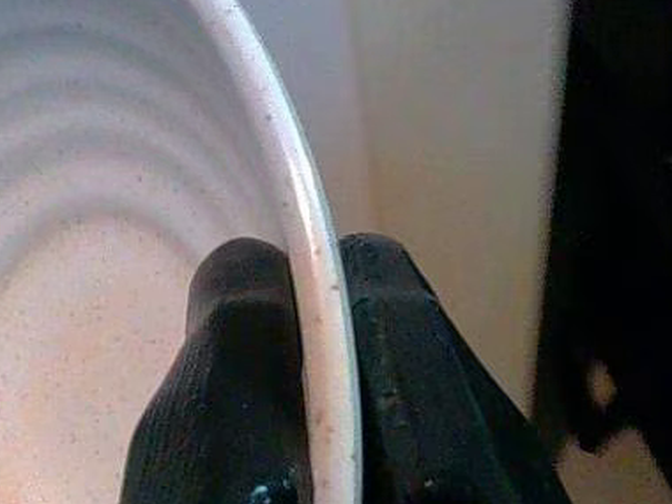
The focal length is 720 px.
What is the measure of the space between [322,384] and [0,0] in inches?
3.62

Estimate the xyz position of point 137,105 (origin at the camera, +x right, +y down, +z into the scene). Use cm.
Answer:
(-3.4, -2.5, 11.9)

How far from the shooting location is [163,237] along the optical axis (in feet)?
0.41

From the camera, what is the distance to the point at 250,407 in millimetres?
62

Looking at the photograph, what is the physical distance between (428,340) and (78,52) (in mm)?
84

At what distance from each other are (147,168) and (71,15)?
1.12 inches

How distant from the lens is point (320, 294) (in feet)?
0.21

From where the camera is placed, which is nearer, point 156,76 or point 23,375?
point 156,76

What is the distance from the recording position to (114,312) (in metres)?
0.13

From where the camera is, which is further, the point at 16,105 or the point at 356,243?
the point at 16,105

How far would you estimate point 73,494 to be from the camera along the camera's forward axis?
134mm

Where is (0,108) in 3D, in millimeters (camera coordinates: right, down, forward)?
(-64, -27, 130)

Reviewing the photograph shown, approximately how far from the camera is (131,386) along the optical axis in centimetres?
12.8

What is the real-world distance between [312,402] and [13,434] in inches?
3.99

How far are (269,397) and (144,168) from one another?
0.238 ft

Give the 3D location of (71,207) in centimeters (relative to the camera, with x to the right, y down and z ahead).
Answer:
(-5.1, -0.9, 13.4)

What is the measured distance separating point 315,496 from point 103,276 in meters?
0.08

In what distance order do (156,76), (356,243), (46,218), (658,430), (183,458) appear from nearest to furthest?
(183,458) < (356,243) < (156,76) < (46,218) < (658,430)

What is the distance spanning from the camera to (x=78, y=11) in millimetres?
111

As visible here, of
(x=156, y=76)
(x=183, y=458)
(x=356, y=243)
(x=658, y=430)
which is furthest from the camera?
(x=658, y=430)

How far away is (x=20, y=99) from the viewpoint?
0.13 meters

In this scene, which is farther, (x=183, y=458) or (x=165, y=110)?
(x=165, y=110)

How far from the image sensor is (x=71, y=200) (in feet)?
0.44
